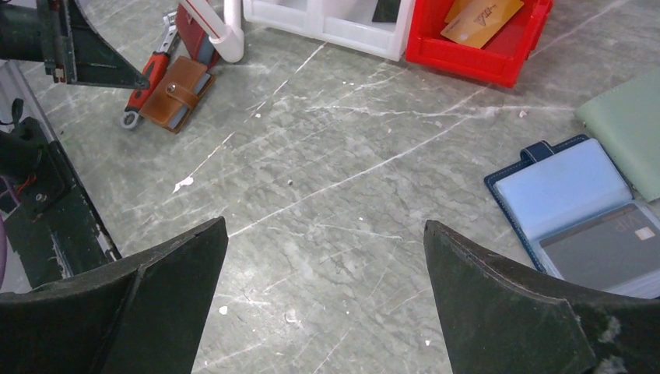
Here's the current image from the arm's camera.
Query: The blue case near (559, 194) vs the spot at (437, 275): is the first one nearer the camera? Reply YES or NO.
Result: NO
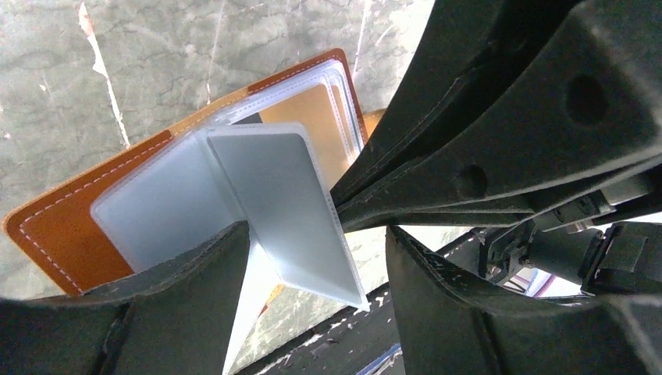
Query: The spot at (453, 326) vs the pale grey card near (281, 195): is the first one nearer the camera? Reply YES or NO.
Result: YES
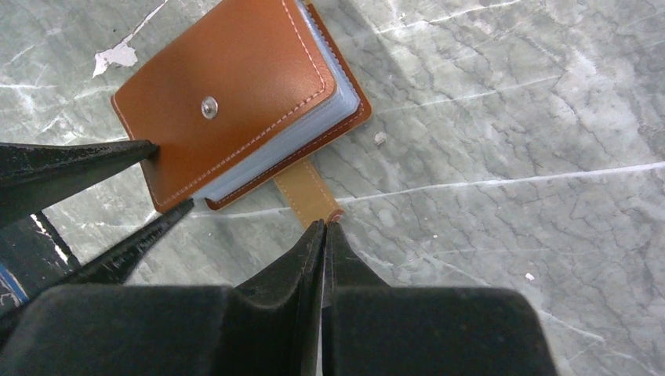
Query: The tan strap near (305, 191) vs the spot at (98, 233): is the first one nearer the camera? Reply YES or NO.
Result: YES
